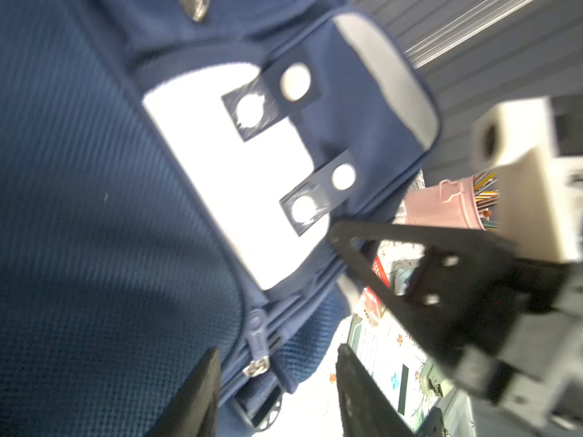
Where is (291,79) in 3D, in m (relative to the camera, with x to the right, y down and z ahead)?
(-0.001, -0.078, 0.146)

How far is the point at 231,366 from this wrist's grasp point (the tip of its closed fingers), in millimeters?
49

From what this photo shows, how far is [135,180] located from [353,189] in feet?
0.403

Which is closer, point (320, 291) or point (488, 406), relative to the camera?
point (488, 406)

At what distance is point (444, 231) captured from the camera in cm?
13.4

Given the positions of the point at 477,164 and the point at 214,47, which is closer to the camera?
the point at 214,47

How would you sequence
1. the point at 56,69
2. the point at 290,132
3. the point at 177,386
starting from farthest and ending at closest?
the point at 290,132, the point at 177,386, the point at 56,69

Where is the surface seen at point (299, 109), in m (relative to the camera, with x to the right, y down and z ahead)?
(0.005, -0.062, 0.150)

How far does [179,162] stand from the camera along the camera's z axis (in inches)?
4.19

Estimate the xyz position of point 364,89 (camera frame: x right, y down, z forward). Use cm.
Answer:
(4.9, -8.1, 16.8)

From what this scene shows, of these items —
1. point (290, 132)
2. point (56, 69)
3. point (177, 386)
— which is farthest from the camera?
point (290, 132)

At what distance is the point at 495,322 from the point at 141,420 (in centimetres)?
15.9

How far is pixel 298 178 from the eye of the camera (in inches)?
5.86

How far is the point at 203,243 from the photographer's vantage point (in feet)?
0.369

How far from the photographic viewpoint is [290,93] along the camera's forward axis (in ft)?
0.480

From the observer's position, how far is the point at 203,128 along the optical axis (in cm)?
11.4

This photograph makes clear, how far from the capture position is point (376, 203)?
0.167 meters

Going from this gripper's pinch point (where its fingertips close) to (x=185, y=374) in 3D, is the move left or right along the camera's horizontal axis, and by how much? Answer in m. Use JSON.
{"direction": "left", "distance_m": 0.042}

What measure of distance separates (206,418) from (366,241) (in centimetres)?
12.7

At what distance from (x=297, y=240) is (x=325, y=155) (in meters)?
0.054

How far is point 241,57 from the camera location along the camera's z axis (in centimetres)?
12.4

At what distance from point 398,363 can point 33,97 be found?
0.452 m

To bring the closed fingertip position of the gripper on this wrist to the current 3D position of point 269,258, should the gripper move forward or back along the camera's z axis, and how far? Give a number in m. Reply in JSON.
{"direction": "forward", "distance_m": 0.046}

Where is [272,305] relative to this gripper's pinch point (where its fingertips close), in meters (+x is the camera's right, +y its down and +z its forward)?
(-0.005, -0.003, 0.050)

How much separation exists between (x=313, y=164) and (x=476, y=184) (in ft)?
1.335

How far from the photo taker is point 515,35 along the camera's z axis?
1.772 feet

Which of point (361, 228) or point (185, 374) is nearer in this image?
point (185, 374)
